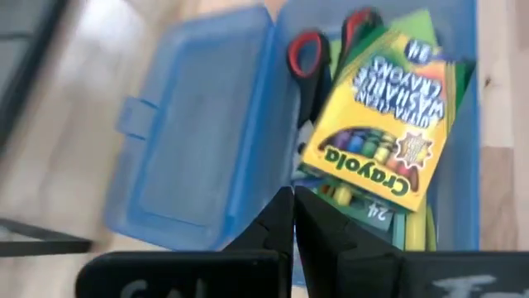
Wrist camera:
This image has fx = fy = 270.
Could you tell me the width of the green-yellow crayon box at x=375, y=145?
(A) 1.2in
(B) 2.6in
(B)
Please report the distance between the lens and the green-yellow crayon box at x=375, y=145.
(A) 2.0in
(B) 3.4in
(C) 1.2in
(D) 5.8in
(D)
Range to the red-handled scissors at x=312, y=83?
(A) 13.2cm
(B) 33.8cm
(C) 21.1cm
(C)
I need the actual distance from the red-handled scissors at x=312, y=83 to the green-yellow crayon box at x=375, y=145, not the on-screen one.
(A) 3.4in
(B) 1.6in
(A)
